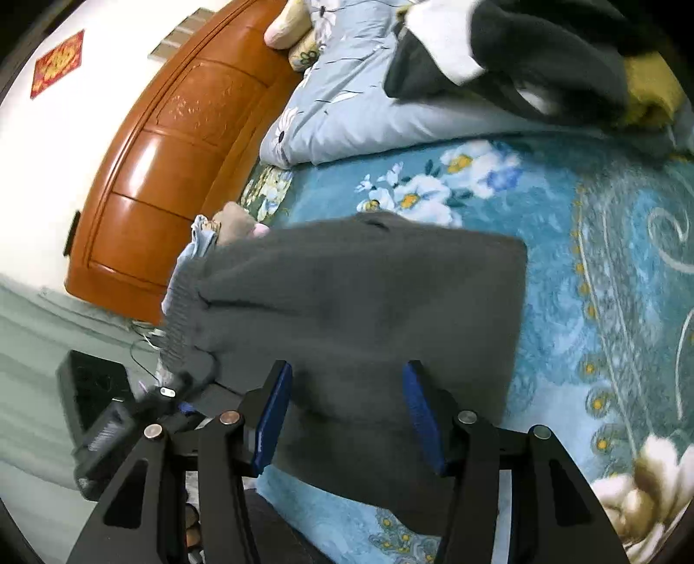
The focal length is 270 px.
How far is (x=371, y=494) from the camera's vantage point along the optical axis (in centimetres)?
11.2

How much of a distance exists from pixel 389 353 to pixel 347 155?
1.201 feet

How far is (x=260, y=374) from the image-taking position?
15.5cm

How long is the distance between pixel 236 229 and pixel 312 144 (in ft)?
0.77

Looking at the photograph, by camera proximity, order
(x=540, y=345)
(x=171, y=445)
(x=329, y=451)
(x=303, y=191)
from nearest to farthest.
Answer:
(x=171, y=445), (x=329, y=451), (x=540, y=345), (x=303, y=191)

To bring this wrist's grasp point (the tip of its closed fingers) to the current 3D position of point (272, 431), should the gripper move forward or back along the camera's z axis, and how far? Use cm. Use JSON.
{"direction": "back", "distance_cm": 4.8}

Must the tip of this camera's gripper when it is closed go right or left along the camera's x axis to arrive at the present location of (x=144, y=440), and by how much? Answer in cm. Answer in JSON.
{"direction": "left", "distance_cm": 6.5}

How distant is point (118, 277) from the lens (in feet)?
2.35

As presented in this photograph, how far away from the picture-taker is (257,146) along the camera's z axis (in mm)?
832

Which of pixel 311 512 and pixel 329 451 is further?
pixel 311 512

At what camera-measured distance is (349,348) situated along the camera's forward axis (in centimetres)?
14.3

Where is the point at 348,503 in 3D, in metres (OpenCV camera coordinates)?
(0.001, 0.226, 0.231)

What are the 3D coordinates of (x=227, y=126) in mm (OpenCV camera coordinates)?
(-432, -620, 747)

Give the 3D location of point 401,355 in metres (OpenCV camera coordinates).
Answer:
(0.028, 0.030, 0.134)

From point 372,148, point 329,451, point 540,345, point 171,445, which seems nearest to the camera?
point 171,445

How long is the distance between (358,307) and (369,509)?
22.1cm

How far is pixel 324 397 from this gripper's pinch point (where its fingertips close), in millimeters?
22

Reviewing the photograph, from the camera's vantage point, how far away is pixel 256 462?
2.41 inches

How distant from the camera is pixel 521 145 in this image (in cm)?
18.5

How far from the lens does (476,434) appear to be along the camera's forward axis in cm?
6.5

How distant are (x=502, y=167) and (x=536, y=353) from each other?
0.17m

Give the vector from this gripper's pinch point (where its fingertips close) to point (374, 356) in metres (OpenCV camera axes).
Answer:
(0.014, -0.006, 0.008)

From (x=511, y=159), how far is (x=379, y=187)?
178mm

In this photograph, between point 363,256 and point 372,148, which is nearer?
point 363,256

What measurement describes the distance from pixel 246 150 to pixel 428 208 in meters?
0.85

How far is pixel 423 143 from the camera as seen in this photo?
282mm

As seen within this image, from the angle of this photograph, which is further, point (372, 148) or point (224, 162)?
point (224, 162)
